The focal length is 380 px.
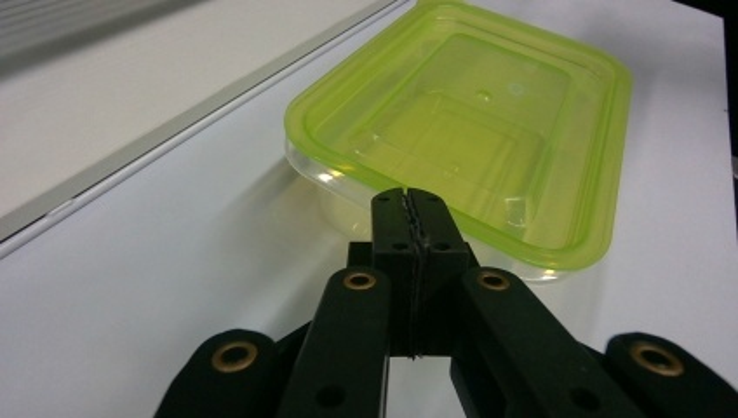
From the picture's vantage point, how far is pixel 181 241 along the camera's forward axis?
0.481ft

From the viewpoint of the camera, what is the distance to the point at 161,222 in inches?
5.93

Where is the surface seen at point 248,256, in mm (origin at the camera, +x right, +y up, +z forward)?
(-46, -19, 146)

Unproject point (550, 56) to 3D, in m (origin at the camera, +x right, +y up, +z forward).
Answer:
(0.094, 0.077, 0.191)

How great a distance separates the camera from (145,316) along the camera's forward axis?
12.7 centimetres

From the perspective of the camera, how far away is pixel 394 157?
188 mm

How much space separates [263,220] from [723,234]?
0.225 metres

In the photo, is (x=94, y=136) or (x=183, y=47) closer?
(x=94, y=136)

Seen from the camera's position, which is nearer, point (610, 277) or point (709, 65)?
point (610, 277)

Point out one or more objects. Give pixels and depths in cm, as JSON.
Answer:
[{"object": "container", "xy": [470, 122], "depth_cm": 20.1}]

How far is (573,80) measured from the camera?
188 millimetres

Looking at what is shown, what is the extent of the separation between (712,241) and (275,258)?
0.209m

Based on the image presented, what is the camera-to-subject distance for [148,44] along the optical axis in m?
0.203

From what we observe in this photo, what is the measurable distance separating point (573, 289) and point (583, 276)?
1.0cm

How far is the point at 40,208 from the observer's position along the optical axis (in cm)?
13.7

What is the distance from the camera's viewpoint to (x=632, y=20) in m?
0.353

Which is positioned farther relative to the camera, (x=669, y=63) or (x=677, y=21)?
(x=677, y=21)

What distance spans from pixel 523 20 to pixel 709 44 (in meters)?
0.174
